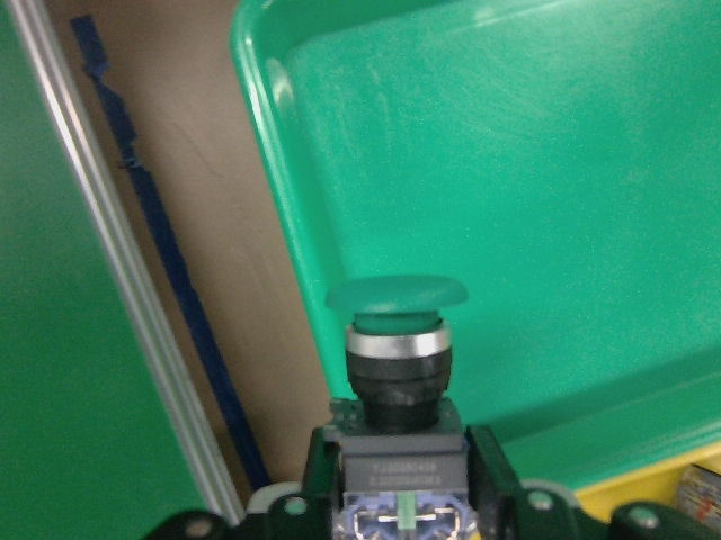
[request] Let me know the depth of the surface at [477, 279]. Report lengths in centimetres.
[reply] 24.7 centimetres
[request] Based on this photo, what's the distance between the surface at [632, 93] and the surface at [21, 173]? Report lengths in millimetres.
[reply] 259 millimetres
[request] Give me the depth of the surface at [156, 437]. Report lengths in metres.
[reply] 0.179 metres
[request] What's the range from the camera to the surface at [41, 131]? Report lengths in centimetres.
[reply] 17.2 centimetres
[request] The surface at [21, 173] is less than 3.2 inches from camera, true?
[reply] no
